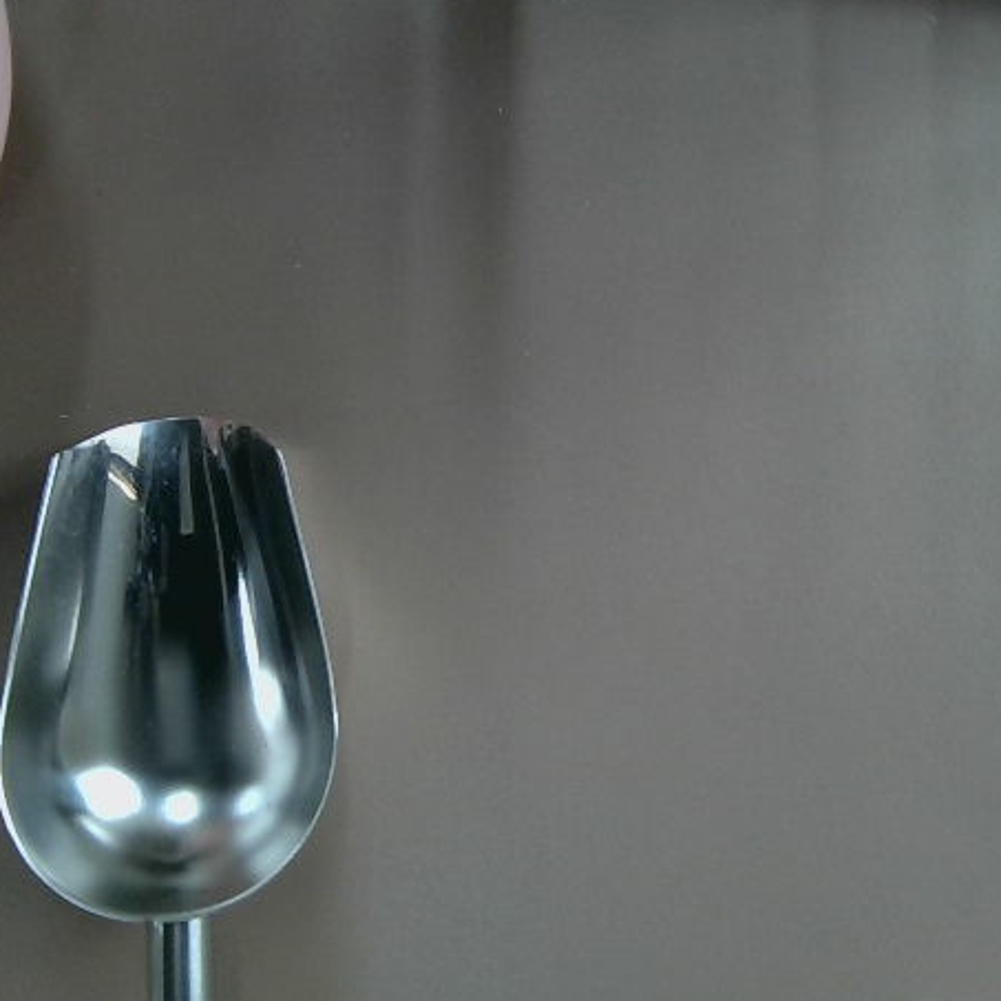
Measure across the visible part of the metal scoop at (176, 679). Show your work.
Physical size ≈ 14.8 cm
Edge pixels: (137, 920), (218, 423)
Size in pixels = √((218 - 137)² + (920 - 423)²) = 504 px
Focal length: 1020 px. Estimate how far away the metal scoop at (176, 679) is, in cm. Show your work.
Depth = focal length · physical size / size in pixels = 1020 · 14.8 / 504 = 30.0 cm
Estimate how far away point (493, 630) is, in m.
0.340
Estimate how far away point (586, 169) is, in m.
0.339
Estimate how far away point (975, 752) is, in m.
0.352
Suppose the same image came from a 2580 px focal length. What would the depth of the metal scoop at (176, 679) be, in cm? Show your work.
Depth = focal length · physical size / size in pixels = 2580 · 14.8 / 504 = 75.8 cm
